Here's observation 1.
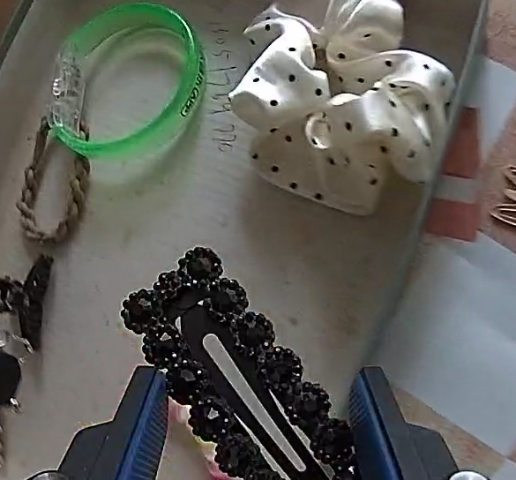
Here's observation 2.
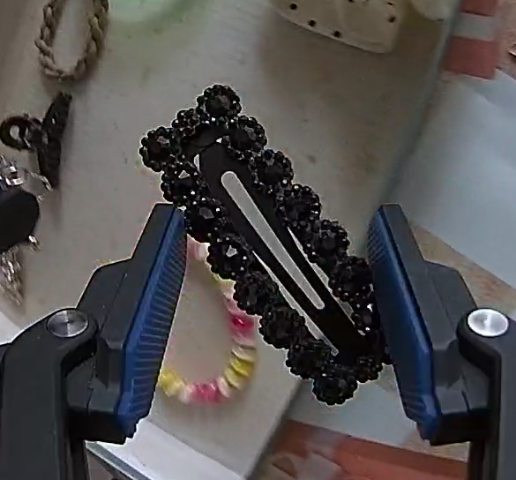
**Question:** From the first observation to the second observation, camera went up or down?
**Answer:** down

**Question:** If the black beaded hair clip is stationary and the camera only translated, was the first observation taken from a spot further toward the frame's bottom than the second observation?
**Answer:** no

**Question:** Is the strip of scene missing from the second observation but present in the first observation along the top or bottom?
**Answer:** top

